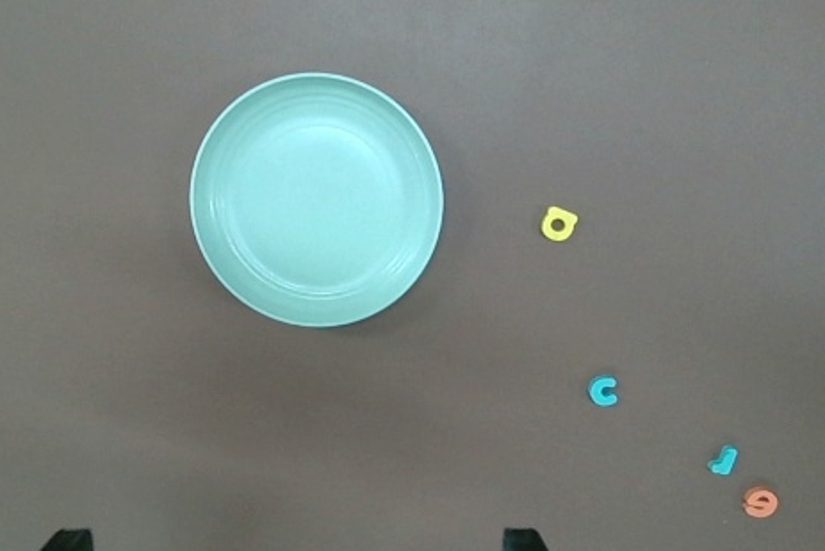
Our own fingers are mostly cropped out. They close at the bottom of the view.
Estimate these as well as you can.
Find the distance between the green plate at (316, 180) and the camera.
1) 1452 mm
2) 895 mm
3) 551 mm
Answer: 3)
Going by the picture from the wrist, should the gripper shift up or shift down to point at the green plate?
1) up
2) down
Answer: 1)
